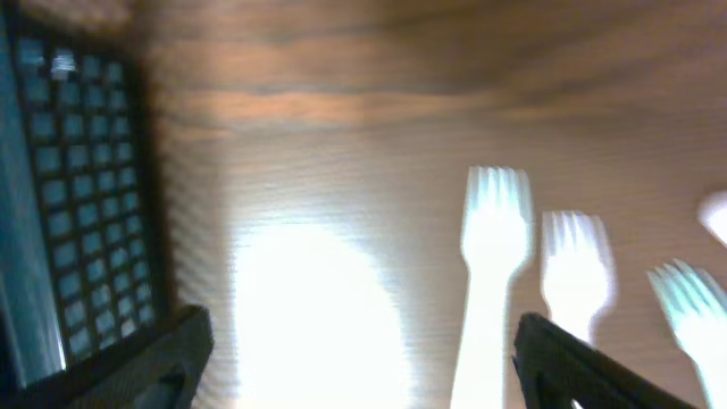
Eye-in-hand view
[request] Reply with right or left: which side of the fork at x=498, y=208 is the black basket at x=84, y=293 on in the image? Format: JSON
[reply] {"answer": "left"}
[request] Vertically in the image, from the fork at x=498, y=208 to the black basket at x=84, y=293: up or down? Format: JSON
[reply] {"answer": "down"}
